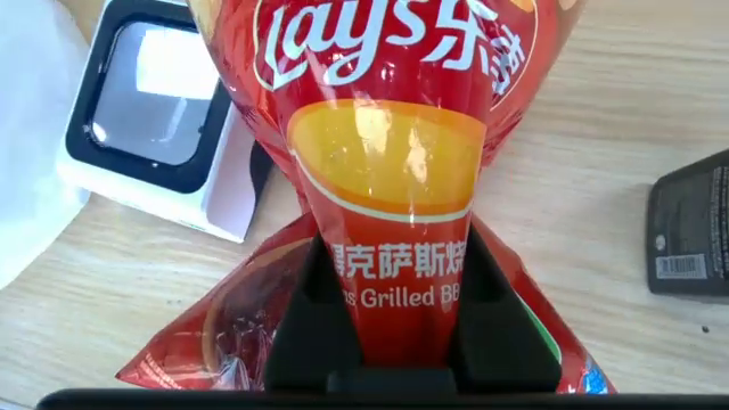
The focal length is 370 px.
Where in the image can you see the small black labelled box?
column 689, row 228
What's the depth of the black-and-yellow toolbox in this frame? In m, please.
Black-and-yellow toolbox not visible.
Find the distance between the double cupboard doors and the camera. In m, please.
No double cupboard doors in view.
